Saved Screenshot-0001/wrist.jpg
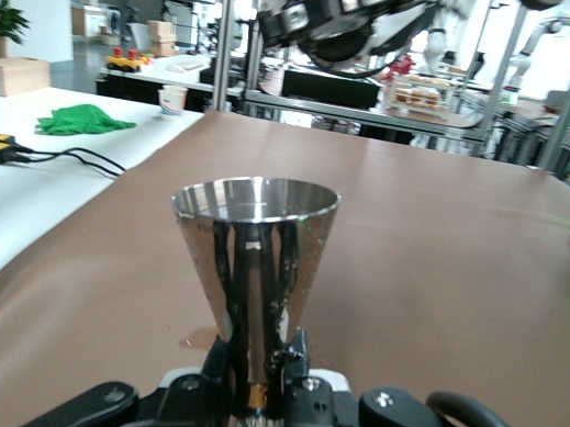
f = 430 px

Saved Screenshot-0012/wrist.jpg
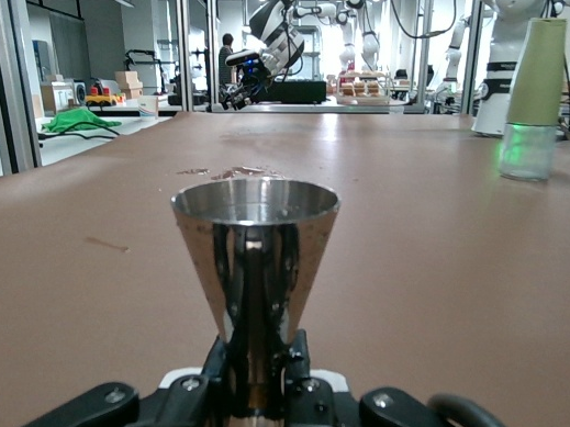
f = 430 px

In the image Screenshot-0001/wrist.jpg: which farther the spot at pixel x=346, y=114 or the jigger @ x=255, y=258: The spot at pixel x=346, y=114
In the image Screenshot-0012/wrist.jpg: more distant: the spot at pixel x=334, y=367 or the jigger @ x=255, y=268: The spot at pixel x=334, y=367
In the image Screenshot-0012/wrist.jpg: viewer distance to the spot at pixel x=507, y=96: 106 cm
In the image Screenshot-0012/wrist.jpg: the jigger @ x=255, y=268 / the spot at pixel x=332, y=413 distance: 4 cm
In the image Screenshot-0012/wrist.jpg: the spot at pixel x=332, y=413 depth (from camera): 11 cm
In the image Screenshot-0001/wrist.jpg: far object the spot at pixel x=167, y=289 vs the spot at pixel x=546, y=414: The spot at pixel x=167, y=289
